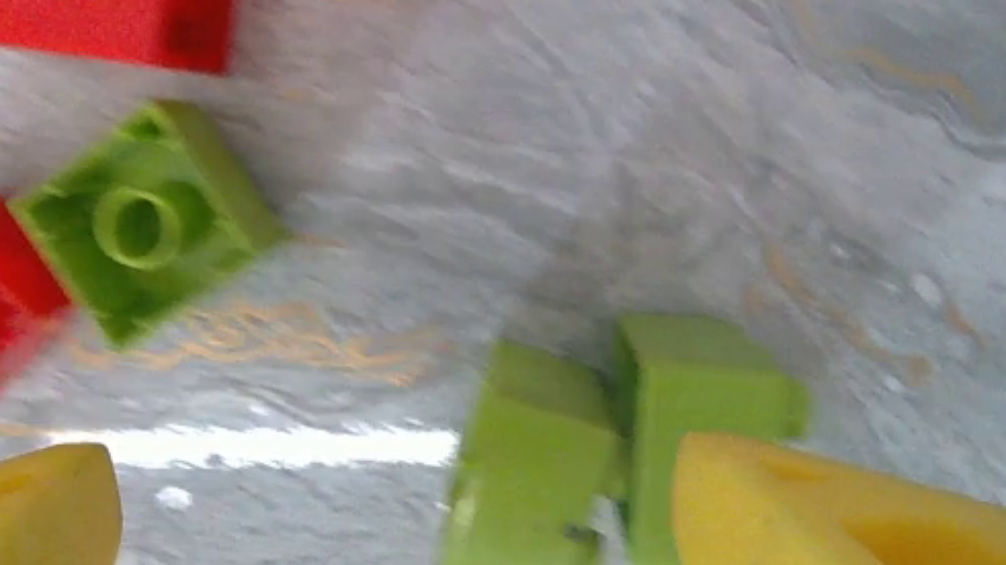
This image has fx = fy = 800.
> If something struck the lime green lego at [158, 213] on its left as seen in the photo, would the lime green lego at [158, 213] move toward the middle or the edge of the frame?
The middle.
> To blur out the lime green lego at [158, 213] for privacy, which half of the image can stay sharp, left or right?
Right.
